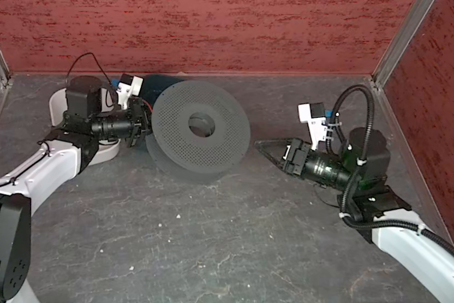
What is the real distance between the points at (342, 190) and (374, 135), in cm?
11.6
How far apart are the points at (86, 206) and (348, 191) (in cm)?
60.0
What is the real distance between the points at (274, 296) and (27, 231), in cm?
57.3
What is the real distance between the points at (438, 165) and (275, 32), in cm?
54.7
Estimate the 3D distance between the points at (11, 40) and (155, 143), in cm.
69.5
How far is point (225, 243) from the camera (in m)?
0.910
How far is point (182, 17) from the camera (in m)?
1.098
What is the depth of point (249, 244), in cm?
90.9
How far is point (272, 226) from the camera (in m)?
0.931
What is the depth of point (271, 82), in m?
1.229
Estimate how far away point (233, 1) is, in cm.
105.2
